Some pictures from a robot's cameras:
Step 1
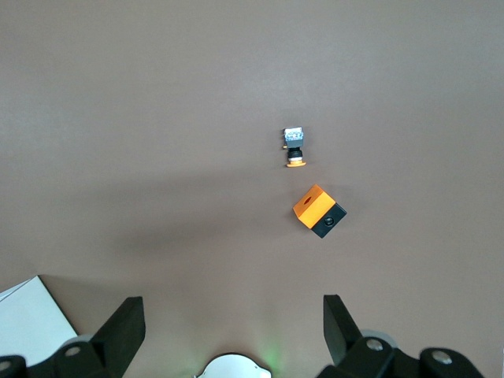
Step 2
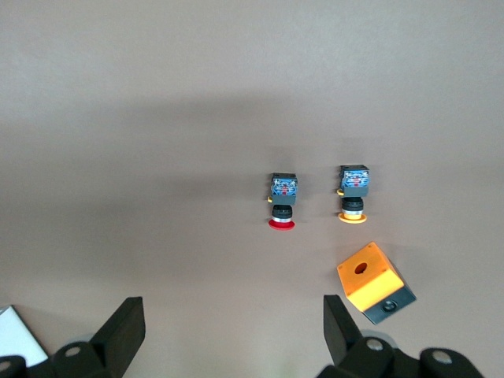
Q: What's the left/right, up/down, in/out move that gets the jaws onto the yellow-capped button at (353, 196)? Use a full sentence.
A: In gripper coordinates, the offset from the fingertips to the yellow-capped button at (353, 196) is 149 millimetres right, 22 millimetres up and 251 millimetres forward.
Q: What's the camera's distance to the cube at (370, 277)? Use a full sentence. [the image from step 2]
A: The depth of the cube at (370, 277) is 409 millimetres.
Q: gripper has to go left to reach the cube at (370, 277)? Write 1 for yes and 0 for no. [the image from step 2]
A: 0
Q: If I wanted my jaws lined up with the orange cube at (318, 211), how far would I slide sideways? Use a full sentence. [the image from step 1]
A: The sideways correction needed to align the end effector with the orange cube at (318, 211) is 137 millimetres right.
